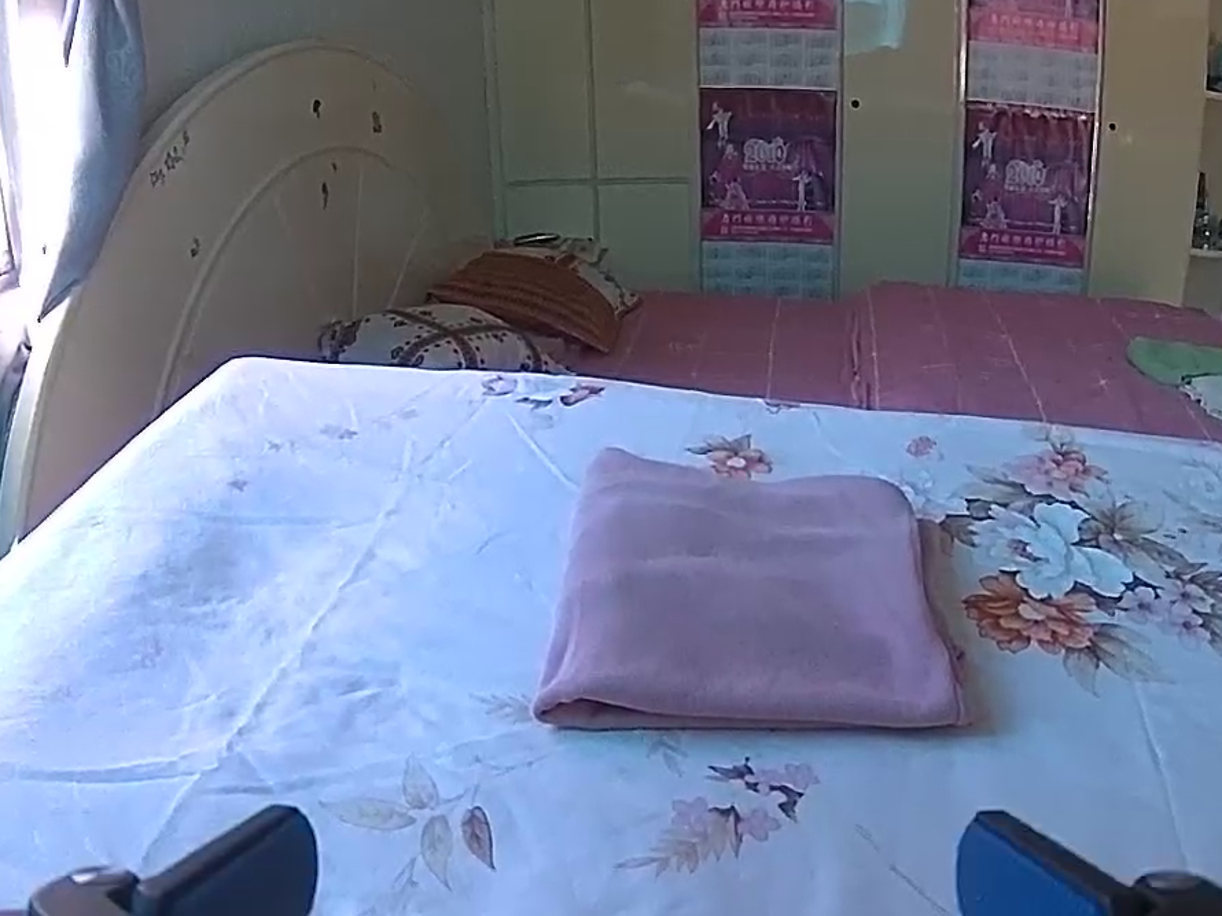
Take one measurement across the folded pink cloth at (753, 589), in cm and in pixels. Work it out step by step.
Real span ≈ 22.4 cm
Endpoints: (562, 587), (929, 592)
Span in the image = √((929 - 562)² + (592 - 587)²) = 367 px
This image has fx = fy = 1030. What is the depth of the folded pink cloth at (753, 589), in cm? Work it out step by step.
Distance from the camera = focal length · real span / span in the image = 1030 · 22.4 / 367 = 62.9 cm
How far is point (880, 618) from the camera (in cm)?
59.9
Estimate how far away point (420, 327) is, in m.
1.717
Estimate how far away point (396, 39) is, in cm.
204.4
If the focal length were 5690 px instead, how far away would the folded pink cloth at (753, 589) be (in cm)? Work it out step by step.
Distance from the camera = focal length · real span / span in the image = 5690 · 22.4 / 367 = 347.3 cm
